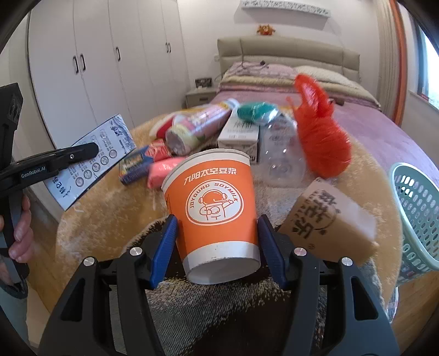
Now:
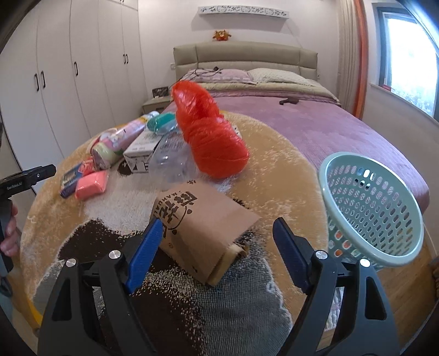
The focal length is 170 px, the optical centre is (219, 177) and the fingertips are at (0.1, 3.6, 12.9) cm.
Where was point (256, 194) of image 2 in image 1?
[356, 196]
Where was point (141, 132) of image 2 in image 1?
[228, 119]
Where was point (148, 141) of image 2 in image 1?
[243, 129]
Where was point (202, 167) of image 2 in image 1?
[317, 165]
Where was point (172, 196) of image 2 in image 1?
[315, 194]
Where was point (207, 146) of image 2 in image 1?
[327, 145]
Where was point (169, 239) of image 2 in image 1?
[313, 239]
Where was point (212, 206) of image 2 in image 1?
[348, 206]
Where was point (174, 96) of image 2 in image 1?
[300, 90]
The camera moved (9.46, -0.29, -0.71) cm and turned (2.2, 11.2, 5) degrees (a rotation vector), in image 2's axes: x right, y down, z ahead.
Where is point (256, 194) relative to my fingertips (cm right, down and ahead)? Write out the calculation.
Match in image 1: (356, 196)
Lens distortion: too large to triangulate
Depth by eye ≈ 19.5 cm
Right of the camera ≈ 4.4 cm
Down from the camera ≈ 1.9 cm
From the fingertips = (right, down, depth) - fingertips = (4.4, 1.9, 19.5) - (0.1, 3.6, 12.9) = (4.3, -1.7, 6.6) cm
Between the fingers? no
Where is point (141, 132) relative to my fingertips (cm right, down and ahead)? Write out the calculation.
Match in image 1: (228, 119)
Lens distortion: too large to triangulate
Depth by eye ≈ 27.5 cm
Right of the camera ≈ -13.9 cm
Down from the camera ≈ -8.1 cm
From the fingertips = (right, down, depth) - fingertips = (-13.9, -8.1, 27.5) - (0.1, 3.6, 12.9) = (-14.0, -11.7, 14.6) cm
Between the fingers? no
